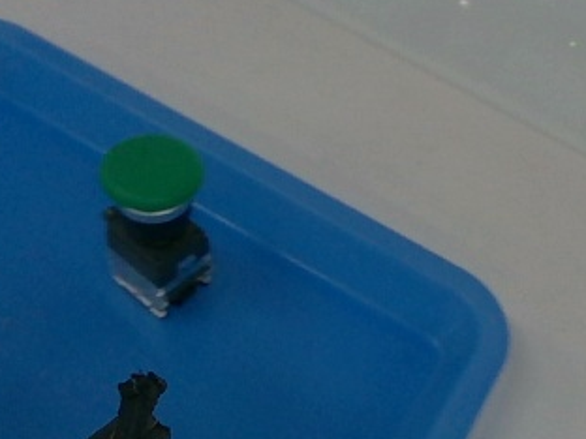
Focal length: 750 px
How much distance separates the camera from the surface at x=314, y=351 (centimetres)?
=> 32.9 centimetres
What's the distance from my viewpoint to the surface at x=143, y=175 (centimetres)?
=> 28.6 centimetres
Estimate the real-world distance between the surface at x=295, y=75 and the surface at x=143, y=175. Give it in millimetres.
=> 194 millimetres
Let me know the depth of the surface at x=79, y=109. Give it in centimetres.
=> 39.1 centimetres
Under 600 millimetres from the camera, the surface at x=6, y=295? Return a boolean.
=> True
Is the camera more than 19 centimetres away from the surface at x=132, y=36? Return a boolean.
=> True
